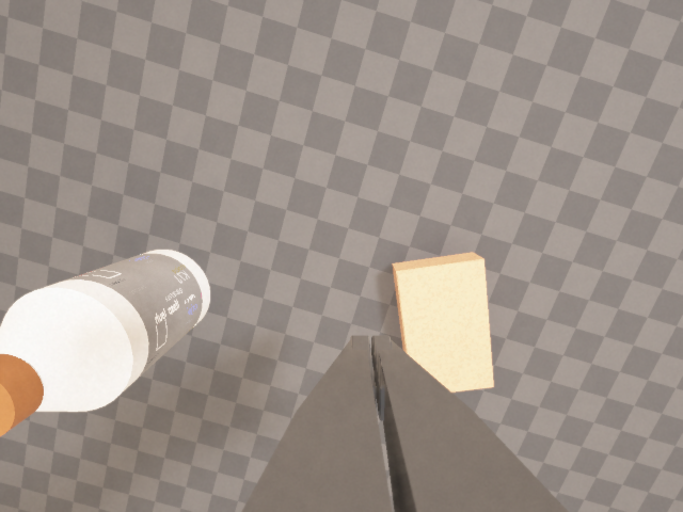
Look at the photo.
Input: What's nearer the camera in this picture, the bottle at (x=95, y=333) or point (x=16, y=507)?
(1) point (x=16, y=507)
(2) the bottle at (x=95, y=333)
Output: 2
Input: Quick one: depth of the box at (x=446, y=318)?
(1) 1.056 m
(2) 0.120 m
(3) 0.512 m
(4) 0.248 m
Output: 4
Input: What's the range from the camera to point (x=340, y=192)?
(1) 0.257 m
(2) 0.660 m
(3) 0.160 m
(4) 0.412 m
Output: 1
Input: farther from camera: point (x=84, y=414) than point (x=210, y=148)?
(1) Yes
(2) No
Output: 1
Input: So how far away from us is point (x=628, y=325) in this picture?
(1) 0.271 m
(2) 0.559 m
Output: 1
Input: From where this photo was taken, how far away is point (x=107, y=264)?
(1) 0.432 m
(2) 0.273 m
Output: 2
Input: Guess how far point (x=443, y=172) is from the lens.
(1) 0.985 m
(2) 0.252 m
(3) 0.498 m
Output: 2
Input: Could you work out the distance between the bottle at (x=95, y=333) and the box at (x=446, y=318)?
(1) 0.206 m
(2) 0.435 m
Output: 1
